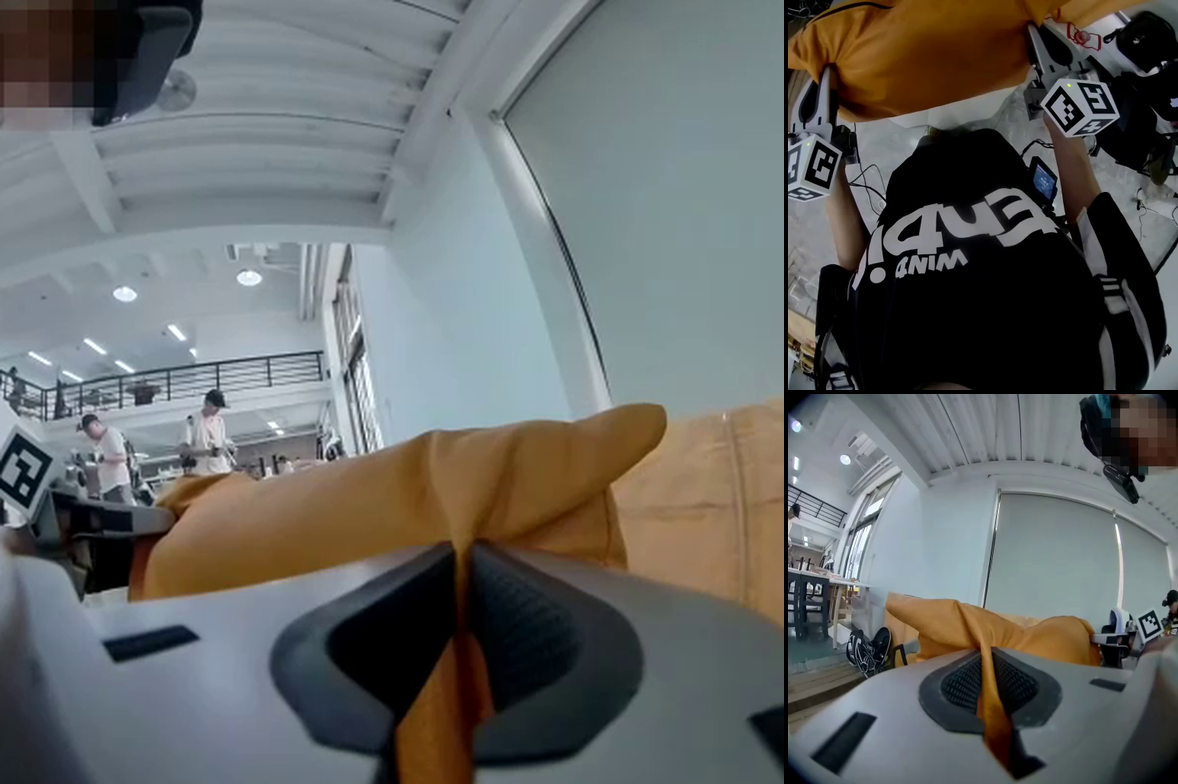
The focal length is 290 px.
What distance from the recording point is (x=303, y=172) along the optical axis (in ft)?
5.720

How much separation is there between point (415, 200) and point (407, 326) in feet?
2.739

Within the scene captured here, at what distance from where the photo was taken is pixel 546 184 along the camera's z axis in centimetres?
93.6

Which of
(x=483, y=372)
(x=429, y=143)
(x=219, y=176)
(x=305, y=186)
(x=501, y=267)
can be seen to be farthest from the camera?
(x=305, y=186)

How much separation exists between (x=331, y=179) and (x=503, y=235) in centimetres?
150.1

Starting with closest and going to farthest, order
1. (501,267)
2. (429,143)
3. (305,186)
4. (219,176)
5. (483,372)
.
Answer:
(501,267), (483,372), (429,143), (219,176), (305,186)

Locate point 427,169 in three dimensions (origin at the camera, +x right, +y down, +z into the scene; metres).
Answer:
(0.152, -1.324, 1.507)

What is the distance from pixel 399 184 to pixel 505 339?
1.400m

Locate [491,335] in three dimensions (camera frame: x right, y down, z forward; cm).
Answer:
(39.8, -23.4, 113.2)

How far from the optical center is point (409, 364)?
6.744 feet

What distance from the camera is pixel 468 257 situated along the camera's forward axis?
1.224 meters

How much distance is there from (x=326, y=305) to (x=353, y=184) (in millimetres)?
4492

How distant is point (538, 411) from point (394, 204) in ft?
5.816

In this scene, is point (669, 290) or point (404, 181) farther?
point (404, 181)

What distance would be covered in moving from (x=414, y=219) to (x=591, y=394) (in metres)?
1.536

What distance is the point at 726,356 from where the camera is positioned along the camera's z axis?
45.1cm

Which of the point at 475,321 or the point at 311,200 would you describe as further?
the point at 311,200

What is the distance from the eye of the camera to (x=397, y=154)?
5.312 ft

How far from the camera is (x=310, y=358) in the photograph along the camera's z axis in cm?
649.7

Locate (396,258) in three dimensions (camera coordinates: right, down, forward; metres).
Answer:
(0.004, -0.984, 2.099)

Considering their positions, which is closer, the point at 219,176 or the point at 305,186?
the point at 219,176

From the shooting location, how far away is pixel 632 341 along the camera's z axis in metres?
0.719

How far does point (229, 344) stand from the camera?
6.062 meters
